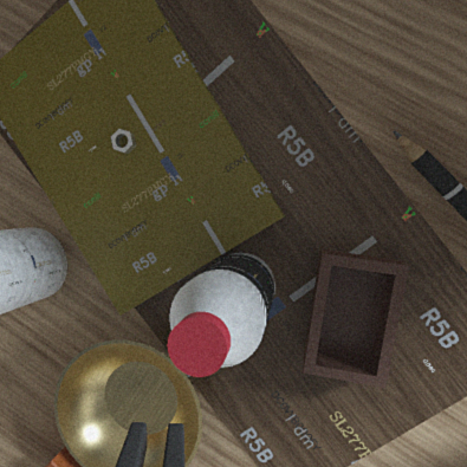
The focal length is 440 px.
Say the move that gets the fingers lined up with the nut at [117, 138]. Measure in centimeters. Answer: left 5.6 cm; up 7.6 cm
How far in front of the end effector tip, along its axis, is the marker at [465, 203]? Measure in centimeters. Answer: 20.3 cm
Tell the distance of the fingers tips to the bottle at [220, 315]. Measure in centimeters. Answer: 9.9 cm
If I want the fingers aimed exactly at the marker at [465, 203], how do I shift them without going forward? Measure in centimeters. Answer: right 20.1 cm; up 3.3 cm
What's the approach-axis offset to the nut at [117, 138] from the fingertips? Measure in centimeters. Answer: 24.2 cm
Side of point [394, 248] with respect to the end effector: left or right? Answer: right
How far above or below the gripper's pointing line does the book at [172, 122] sit in the in-hand camera? Measure in centimeters. Answer: up 8.9 cm
The bowl at [121, 399]: left or right of the hand? Answer: left
